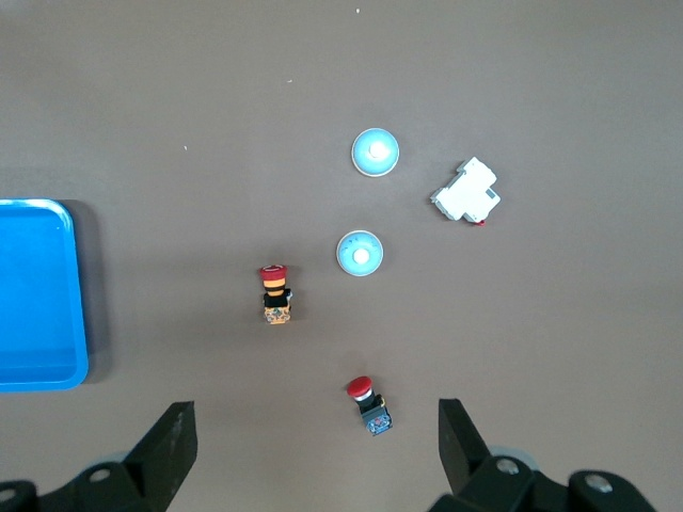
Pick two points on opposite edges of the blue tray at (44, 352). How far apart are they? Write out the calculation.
Physical span ≈ 26.3 cm
Opposite edges: (44, 200), (44, 389)
Apparent span = 389 − 200 = 189 px
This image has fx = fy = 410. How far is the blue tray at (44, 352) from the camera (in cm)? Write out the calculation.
Distance = focal length × physical span ÷ apparent span = 410 × 26.3 ÷ 189 = 57.1 cm
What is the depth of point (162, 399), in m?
0.61
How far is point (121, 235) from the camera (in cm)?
57.2
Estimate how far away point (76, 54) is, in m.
0.54
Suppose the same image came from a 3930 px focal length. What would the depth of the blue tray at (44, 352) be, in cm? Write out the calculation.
Distance = focal length × physical span ÷ apparent span = 3930 × 26.3 ÷ 189 = 546.9 cm
